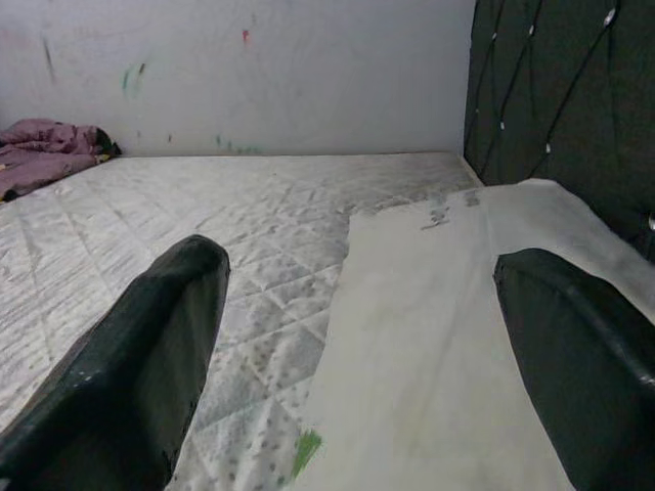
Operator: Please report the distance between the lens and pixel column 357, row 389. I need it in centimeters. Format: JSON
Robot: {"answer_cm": 30.5}
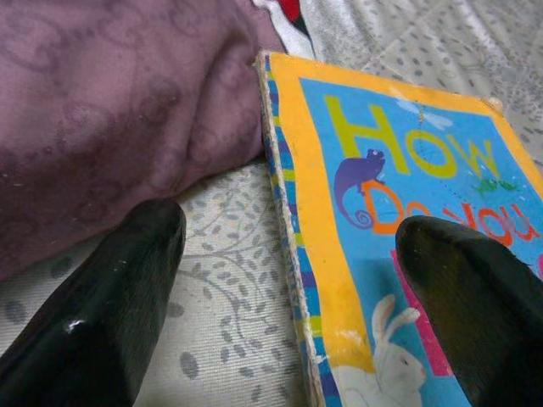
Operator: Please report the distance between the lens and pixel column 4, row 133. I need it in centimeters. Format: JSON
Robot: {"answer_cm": 7.6}
